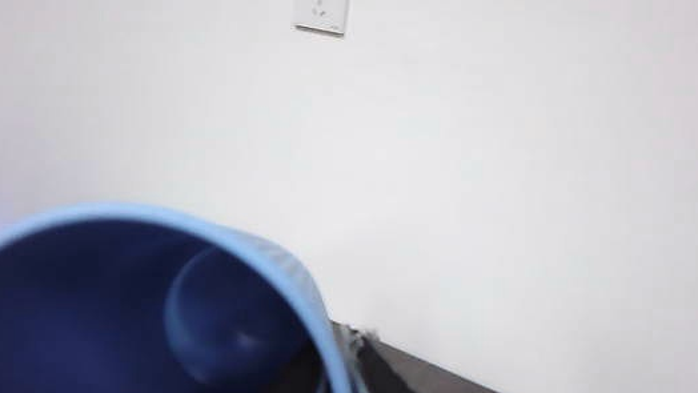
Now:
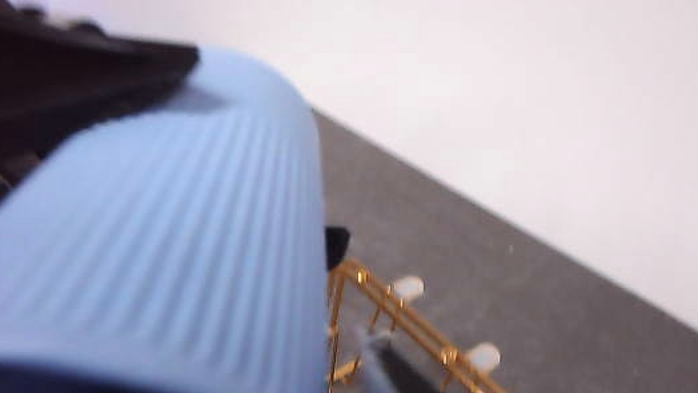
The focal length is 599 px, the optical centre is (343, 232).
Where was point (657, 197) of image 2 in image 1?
[500, 305]
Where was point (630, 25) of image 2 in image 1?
[449, 180]
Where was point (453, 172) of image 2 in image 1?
[342, 305]
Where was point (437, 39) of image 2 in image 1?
[311, 200]
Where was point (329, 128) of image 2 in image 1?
hidden
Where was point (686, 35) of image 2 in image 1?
[489, 183]
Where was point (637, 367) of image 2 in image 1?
out of view
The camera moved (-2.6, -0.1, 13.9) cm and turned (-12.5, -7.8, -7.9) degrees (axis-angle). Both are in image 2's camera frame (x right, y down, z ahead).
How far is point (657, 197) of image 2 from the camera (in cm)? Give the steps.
Same point in image 1: (500, 305)
Lens distortion: small
Without the rotation = (500, 305) rotated by (12.5, 7.8, 7.9) degrees = (587, 202)
Parallax in x = 587 − 657 = -70 px
Pixels from centre = 587 − 343 = 244 px
Depth = (focal length × move right − pixels from centre × move ahead) / parallax = (599 × (-2.6) − 244 × 13.9) / (-70) = (-1557.4 − 3391.6) / (-70) = -4949 / (-70) = 70.7 cm
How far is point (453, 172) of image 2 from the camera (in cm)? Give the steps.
Same point in image 1: (342, 305)
Lens distortion: small
Without the rotation = (342, 305) rotated by (12.5, 7.8, 7.9) degrees = (423, 179)
Parallax in x = 423 − 453 = -30 px
Pixels from centre = 423 − 343 = 80 px
Depth = (focal length × move right − pixels from centre × move ahead) / parallax = (599 × (-2.6) − 80 × 13.9) / (-30) = (-1557.4 − 1112) / (-30) = -2669.4 / (-30) = 89.0 cm
